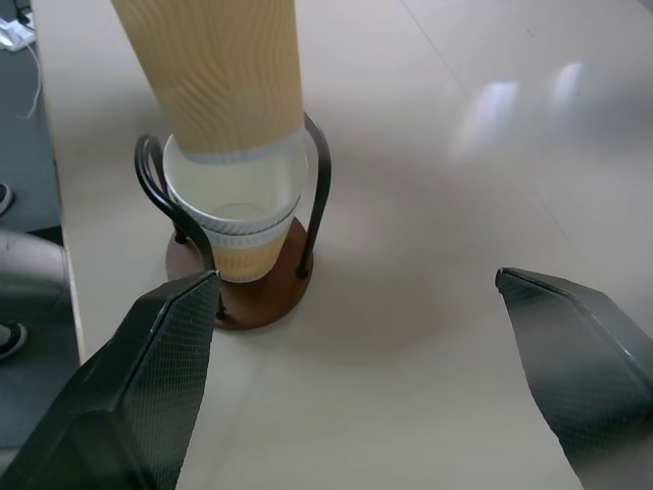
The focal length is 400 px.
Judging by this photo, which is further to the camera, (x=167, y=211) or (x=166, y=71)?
(x=167, y=211)

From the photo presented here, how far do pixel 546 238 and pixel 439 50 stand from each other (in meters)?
0.226

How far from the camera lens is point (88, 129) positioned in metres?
0.307

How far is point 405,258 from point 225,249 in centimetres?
14.7

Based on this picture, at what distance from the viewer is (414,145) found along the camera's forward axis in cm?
35.7

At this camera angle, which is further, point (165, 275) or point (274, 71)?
point (165, 275)

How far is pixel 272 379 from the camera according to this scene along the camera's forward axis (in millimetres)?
253

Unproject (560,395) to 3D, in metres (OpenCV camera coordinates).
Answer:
(0.045, 0.028, 0.076)

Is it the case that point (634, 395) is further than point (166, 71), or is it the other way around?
point (166, 71)

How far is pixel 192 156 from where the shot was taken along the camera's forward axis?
0.159 metres

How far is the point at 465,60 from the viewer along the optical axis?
0.423 m

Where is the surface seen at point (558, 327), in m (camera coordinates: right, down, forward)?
(0.045, 0.016, 0.078)

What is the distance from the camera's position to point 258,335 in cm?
26.3

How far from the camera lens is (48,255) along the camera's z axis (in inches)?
17.45

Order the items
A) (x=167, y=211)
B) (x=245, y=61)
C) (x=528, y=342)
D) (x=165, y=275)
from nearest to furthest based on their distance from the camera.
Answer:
(x=528, y=342) → (x=245, y=61) → (x=167, y=211) → (x=165, y=275)

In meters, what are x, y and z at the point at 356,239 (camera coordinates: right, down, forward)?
(0.025, -0.005, 0.305)

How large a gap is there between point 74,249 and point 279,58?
0.208m

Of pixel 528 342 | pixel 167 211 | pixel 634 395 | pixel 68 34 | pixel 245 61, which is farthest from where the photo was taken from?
pixel 68 34

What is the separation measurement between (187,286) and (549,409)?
0.078 meters

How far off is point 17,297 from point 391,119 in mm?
414

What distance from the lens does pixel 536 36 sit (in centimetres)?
46.4

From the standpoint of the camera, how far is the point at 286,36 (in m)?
0.133

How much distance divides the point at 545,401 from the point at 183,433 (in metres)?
0.071
